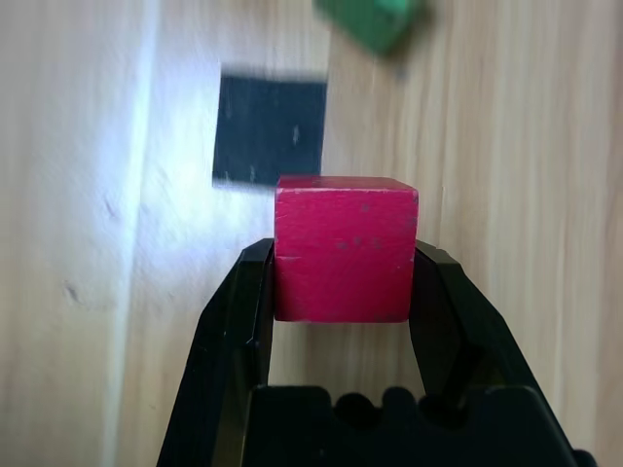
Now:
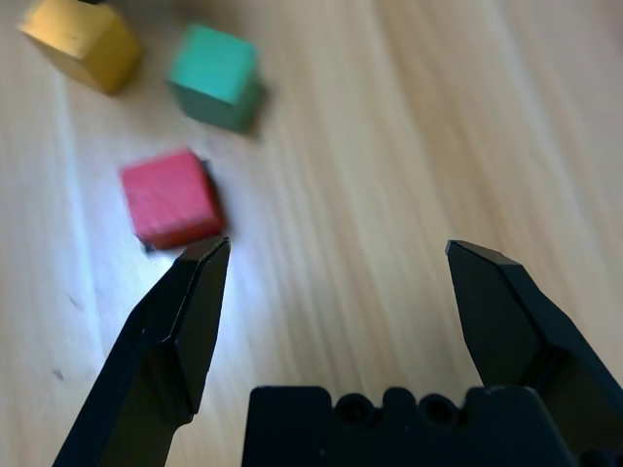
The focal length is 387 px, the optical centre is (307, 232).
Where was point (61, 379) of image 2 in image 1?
[74, 298]
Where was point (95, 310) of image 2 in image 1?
[134, 229]
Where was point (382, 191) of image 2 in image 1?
[536, 198]
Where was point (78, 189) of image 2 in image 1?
[152, 64]
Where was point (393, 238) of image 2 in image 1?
[529, 265]
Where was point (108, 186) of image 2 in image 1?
[191, 73]
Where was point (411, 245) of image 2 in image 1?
[548, 281]
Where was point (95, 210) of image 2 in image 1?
[167, 100]
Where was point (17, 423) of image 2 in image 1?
[13, 331]
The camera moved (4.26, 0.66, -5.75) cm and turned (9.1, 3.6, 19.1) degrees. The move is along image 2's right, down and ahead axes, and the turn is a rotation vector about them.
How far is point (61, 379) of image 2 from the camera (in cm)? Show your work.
Same point in image 1: (74, 298)
Lens distortion: small
With the camera's turn undone = (74, 298) rotated by (-9.1, -3.6, -19.1) degrees = (74, 453)
Shift in y = 453 - 379 = 74 px
Pixels from centre = 453 - 232 = 221 px
Depth = (focal length * move down - pixels from centre * move ahead) / shift = (387 * 0.66 - 221 * (-5.75)) / 74 = (255.42 - (-1270.75)) / 74 = 1526.17 / 74 = 20.6 cm
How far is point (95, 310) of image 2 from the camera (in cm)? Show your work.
Same point in image 1: (134, 229)
Lens distortion: small
With the camera's turn undone = (134, 229) rotated by (-9.1, -3.6, -19.1) degrees = (119, 355)
Shift in y = 355 - 310 = 45 px
Pixels from centre = 355 - 232 = 123 px
Depth = (focal length * move down - pixels from centre * move ahead) / shift = (387 * 0.66 - 123 * (-5.75)) / 45 = (255.42 - (-707.25)) / 45 = 962.67 / 45 = 21.4 cm
